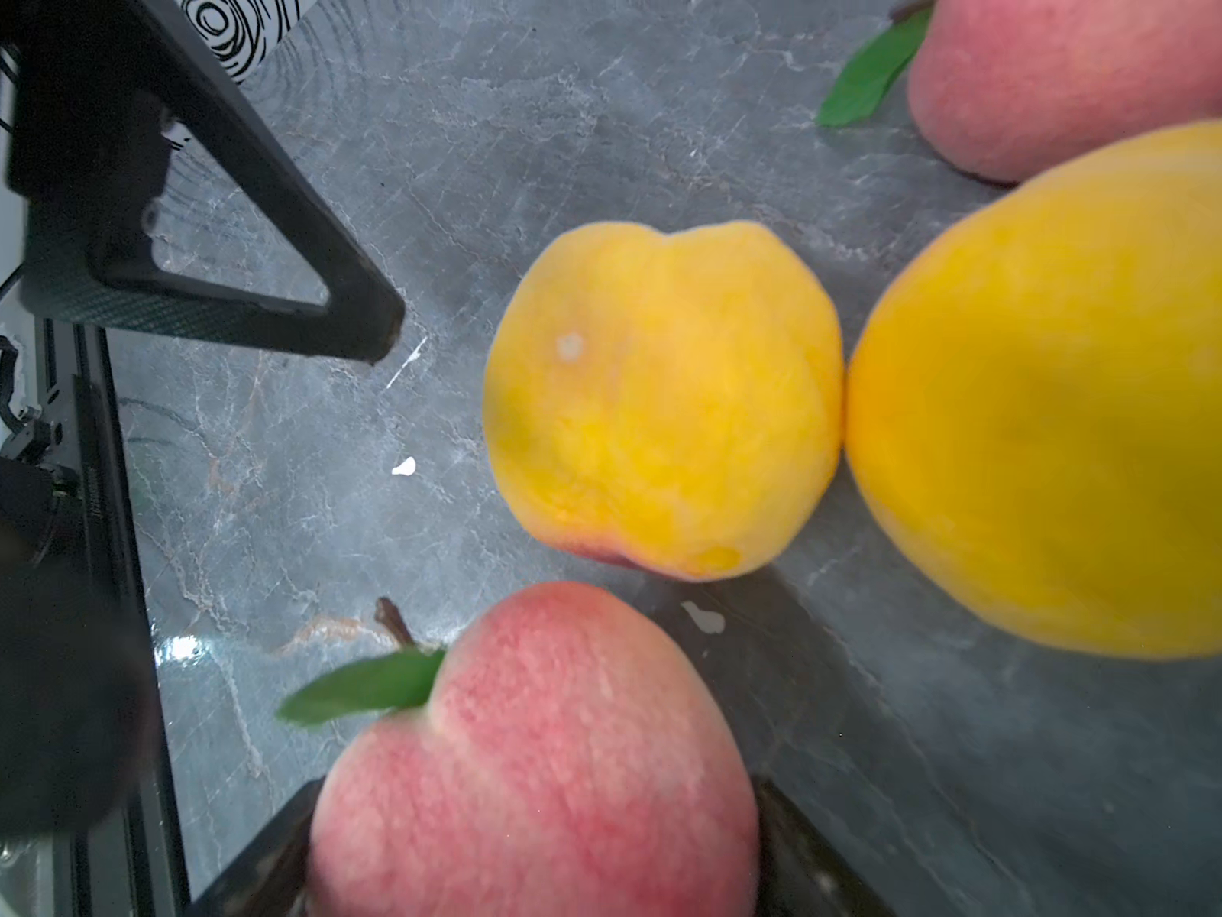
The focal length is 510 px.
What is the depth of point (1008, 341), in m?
0.07
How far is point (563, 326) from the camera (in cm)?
9.6
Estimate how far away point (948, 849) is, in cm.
10.3
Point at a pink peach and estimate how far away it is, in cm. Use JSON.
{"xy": [534, 755], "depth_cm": 7.0}
